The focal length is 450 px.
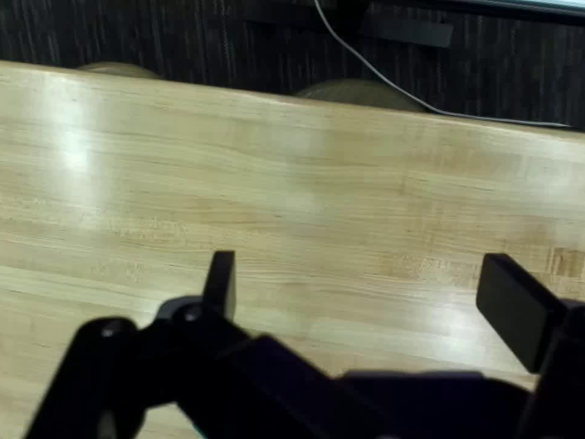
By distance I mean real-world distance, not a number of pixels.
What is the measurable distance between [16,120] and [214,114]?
0.653ft

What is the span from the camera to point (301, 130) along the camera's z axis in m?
0.414

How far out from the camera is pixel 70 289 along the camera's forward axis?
469mm

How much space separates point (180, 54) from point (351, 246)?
3.399 ft

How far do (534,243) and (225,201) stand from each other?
292 mm

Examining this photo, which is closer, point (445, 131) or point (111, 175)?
point (445, 131)

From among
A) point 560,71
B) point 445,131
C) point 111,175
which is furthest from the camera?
point 560,71

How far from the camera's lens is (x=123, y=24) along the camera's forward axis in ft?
4.124

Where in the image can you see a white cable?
(394,86)

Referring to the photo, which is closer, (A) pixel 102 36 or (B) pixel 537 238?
(B) pixel 537 238

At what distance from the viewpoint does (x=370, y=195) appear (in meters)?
0.423

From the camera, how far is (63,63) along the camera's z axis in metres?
1.290

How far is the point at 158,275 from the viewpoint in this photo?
0.458m

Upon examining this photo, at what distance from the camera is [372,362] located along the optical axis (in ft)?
1.508

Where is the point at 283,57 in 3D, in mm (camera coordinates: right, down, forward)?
(-25, -452, 1247)

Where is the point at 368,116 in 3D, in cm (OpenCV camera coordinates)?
(6.9, -9.3, 40.6)

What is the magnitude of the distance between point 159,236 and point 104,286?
3.36 inches

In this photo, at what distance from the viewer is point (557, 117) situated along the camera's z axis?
4.026 feet
